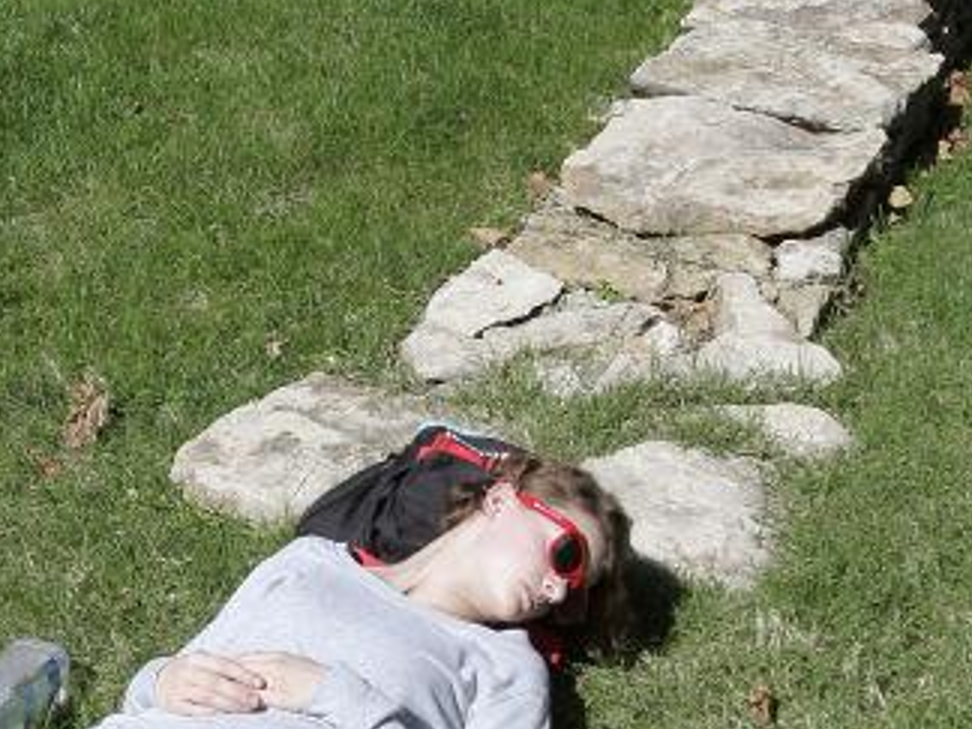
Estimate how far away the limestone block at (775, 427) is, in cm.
428.5
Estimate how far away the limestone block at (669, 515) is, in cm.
399.4
